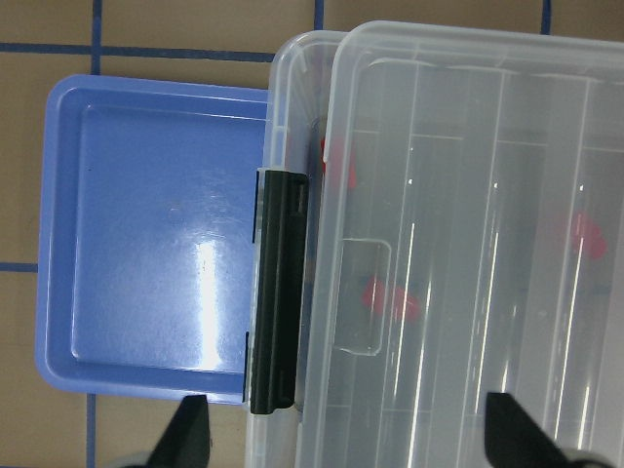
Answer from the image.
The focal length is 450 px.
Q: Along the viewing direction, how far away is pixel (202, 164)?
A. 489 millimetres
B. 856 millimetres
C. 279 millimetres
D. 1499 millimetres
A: A.
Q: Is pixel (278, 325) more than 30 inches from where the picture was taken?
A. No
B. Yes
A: A.
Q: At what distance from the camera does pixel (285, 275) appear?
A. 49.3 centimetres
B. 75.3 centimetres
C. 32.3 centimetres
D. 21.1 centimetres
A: C.
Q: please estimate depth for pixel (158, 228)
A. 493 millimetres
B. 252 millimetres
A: A.
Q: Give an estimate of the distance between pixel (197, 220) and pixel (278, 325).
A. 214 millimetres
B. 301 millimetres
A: A.
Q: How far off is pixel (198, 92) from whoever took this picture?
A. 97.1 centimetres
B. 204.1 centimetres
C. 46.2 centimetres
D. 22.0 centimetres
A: C.
